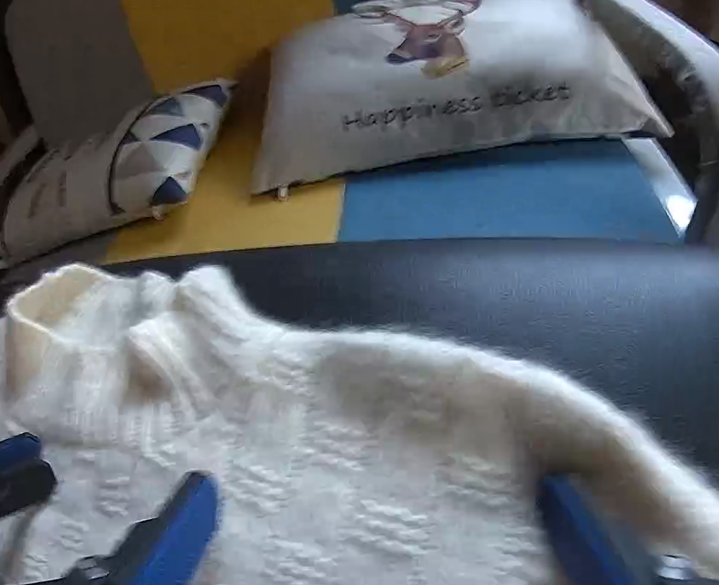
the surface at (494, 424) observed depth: 4.3 inches.
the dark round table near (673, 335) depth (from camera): 5.0 inches.
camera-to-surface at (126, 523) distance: 4.7 inches.
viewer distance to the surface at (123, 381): 6.1 inches.
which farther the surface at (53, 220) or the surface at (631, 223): The surface at (53, 220).
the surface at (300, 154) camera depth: 21.4 inches.
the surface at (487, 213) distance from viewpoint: 17.8 inches.
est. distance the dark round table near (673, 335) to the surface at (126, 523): 7.9 inches.
